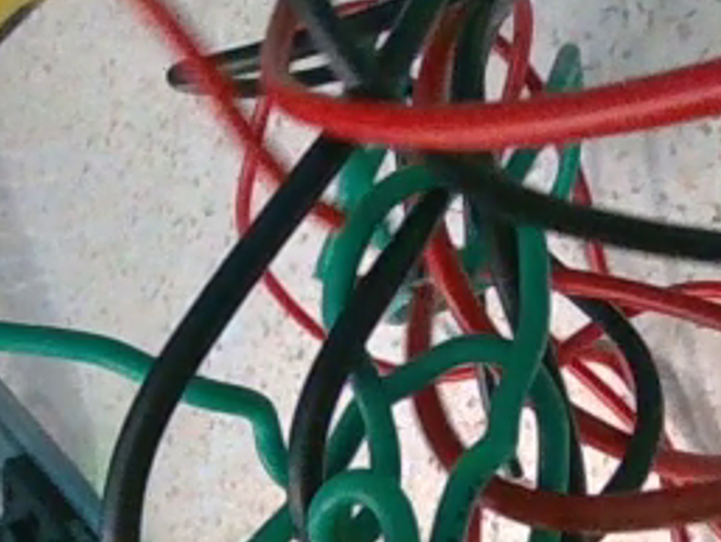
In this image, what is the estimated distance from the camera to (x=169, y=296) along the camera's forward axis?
0.399m

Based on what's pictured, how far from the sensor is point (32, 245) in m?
0.519

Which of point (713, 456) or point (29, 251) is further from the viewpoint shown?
point (29, 251)

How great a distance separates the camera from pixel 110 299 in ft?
1.459

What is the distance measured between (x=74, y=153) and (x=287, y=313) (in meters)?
0.177

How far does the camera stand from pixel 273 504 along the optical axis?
1.141 feet

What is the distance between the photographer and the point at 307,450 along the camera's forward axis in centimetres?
9.8

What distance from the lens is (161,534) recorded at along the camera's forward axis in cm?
42.2

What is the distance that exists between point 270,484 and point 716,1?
21.3 cm

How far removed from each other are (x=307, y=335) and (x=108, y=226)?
150mm

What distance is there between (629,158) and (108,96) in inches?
10.51

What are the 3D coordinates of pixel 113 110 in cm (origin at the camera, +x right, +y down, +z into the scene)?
(-9.5, -6.2, 42.6)

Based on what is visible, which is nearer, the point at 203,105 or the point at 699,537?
the point at 699,537

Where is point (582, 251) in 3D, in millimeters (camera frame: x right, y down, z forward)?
(46, -4, 225)

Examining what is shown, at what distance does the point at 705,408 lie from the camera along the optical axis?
206 millimetres

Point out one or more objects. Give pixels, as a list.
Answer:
- green strand (534, 304)

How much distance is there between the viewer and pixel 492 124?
89mm
